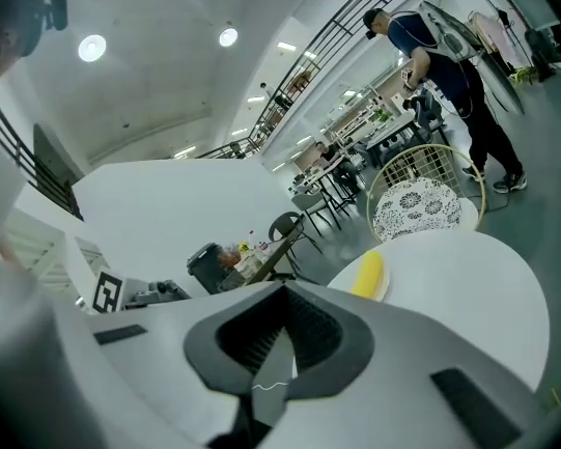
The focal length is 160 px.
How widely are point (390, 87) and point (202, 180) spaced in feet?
16.755

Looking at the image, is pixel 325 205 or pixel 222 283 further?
pixel 325 205

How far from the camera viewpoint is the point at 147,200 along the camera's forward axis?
2359 mm

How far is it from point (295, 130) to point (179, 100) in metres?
3.840

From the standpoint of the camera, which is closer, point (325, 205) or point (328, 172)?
point (325, 205)

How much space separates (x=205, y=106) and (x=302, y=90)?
3357 mm

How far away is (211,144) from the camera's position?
18.759 ft

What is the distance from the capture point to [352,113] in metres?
3.626

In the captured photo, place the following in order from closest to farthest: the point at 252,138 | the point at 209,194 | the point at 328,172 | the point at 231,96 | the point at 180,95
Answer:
the point at 328,172
the point at 209,194
the point at 180,95
the point at 231,96
the point at 252,138

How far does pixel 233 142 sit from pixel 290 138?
2.323 metres

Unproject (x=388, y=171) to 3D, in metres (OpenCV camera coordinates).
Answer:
(0.587, -0.277, 0.717)

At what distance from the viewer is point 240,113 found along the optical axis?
16.393ft

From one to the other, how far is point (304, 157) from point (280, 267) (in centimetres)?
431.4

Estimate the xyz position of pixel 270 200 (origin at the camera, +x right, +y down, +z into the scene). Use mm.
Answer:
(-242, -547, 3577)

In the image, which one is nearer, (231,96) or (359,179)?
(359,179)

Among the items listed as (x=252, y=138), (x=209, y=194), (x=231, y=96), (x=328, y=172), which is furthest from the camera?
(x=252, y=138)

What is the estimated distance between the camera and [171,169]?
276.1 cm

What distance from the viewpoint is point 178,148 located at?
516.6cm

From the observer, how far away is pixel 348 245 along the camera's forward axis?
5.692 ft

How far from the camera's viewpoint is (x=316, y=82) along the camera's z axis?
322.6 centimetres

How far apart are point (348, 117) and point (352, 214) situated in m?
3.402

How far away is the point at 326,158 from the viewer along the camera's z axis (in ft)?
9.087

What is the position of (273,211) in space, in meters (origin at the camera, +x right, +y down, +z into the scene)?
(-0.164, -0.300, 3.492)
